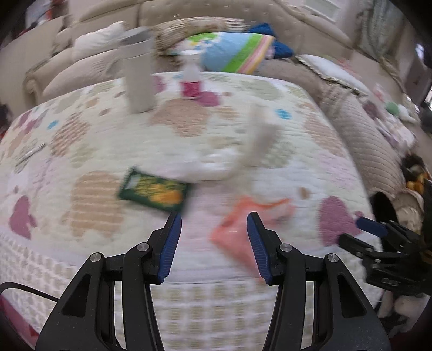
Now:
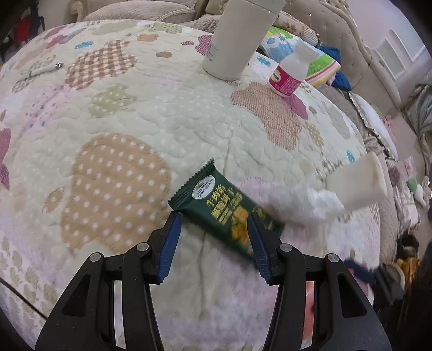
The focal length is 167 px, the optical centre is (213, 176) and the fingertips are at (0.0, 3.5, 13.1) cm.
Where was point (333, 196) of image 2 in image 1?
[229, 150]
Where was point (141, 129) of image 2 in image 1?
[100, 165]
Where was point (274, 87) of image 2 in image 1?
[183, 96]
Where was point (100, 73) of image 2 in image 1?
[71, 141]
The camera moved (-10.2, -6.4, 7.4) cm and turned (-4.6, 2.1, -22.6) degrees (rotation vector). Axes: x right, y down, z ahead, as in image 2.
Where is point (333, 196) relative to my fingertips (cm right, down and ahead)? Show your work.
Same point in image 1: (229, 150)
Lens distortion: too large to triangulate
Depth: about 14.1 cm
Right of the camera: about 12.5 cm
Down from the camera: about 2.0 cm
From the fingertips = (right, down, depth) - fingertips = (12.5, 2.0, 14.1) - (0.0, 3.5, 13.1) = (12.5, -1.5, 1.0) cm
If I closed now, would that point be between the fingertips? no
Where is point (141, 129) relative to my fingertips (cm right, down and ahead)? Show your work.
Same point in image 1: (100, 165)
Lens distortion: too large to triangulate
Depth: about 14.4 cm
Right of the camera: about -6.9 cm
Down from the camera: about -4.5 cm
From the fingertips = (right, down, depth) - fingertips = (-6.9, -4.5, 14.4) - (0.0, 3.5, 13.1) = (-6.9, -8.0, 1.3) cm
If I closed now, would that point be between the fingertips? no
